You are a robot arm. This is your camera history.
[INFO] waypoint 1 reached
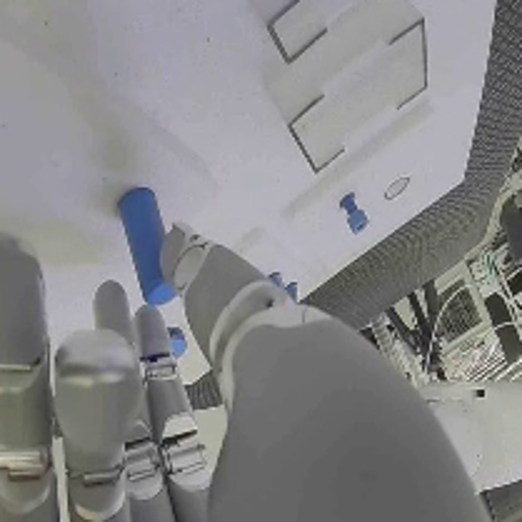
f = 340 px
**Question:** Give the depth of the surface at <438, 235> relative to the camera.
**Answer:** 43.6 centimeters

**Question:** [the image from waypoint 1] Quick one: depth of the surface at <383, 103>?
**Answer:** 17.3 centimeters

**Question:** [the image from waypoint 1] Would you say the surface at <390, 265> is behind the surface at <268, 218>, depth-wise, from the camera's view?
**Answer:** yes

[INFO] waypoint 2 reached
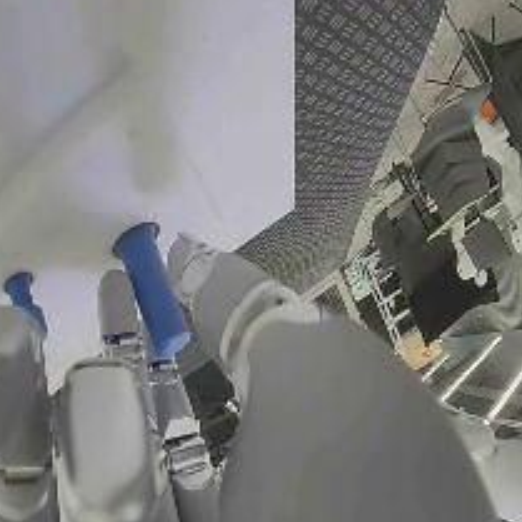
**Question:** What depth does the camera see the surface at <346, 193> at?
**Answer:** 28.5 centimeters

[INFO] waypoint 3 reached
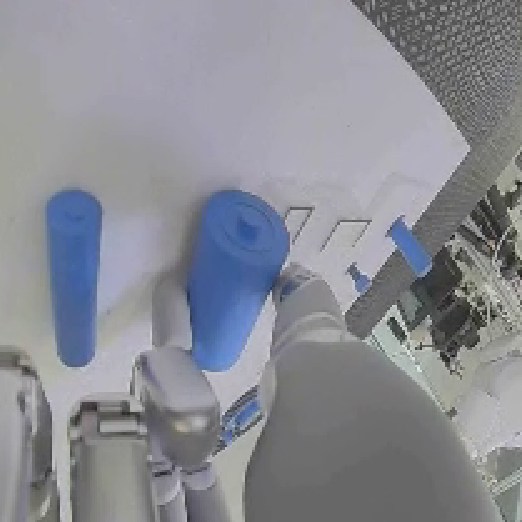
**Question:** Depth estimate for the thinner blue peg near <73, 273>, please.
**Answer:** 7.7 centimeters

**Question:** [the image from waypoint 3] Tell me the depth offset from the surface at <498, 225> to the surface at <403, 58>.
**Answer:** -52.7 centimeters

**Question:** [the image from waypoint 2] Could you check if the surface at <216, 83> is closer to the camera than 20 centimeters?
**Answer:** yes

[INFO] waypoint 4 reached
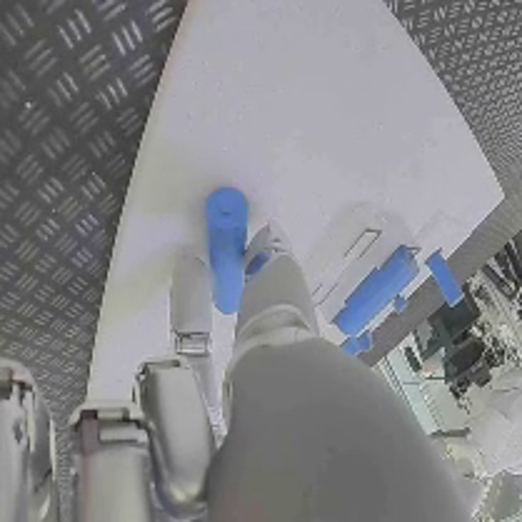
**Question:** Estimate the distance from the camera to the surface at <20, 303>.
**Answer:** 9.8 centimeters

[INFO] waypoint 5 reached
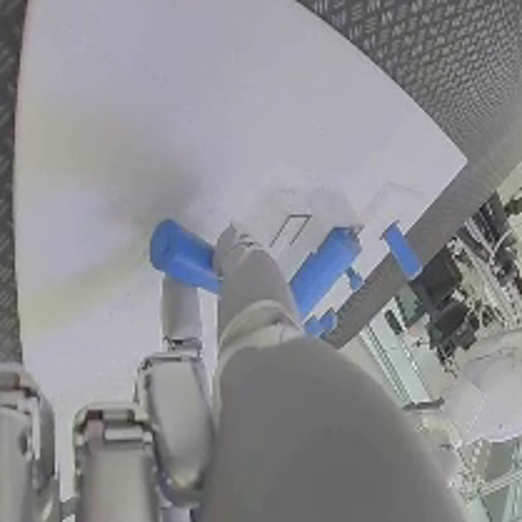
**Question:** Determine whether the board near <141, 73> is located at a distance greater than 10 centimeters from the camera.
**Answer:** no

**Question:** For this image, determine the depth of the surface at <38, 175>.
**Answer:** 8.3 centimeters

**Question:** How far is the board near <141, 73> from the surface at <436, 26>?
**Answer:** 13.9 centimeters

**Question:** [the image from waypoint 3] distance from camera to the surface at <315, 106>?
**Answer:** 12.7 centimeters

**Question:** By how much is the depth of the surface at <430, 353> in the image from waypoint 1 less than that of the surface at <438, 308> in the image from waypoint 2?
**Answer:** 177.9 centimeters

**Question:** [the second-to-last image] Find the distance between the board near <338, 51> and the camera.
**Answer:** 10.0 centimeters

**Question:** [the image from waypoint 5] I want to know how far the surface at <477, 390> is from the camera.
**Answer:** 34.6 centimeters

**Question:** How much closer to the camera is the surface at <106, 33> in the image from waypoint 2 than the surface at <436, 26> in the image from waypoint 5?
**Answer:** 7.4 centimeters

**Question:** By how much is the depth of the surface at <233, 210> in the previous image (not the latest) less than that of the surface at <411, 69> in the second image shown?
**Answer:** 6.1 centimeters

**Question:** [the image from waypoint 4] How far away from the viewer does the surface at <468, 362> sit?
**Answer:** 165.4 centimeters

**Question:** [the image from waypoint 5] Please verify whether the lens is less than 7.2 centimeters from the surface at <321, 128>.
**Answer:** no

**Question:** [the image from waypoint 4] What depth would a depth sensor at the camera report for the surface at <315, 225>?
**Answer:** 16.1 centimeters

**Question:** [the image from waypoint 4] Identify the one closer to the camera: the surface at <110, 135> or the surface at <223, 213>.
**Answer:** the surface at <110, 135>

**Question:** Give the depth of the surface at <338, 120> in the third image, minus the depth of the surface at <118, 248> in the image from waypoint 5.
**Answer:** 2.1 centimeters

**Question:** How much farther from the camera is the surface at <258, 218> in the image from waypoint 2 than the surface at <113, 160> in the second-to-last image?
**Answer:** 12.9 centimeters

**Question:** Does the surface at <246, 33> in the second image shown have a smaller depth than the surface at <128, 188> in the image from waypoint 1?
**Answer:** yes

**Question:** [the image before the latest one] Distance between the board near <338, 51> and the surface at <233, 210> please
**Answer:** 5.2 centimeters

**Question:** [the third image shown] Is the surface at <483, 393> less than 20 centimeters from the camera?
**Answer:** no

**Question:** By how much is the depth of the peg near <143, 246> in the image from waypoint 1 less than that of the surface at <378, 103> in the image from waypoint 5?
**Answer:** 2.9 centimeters

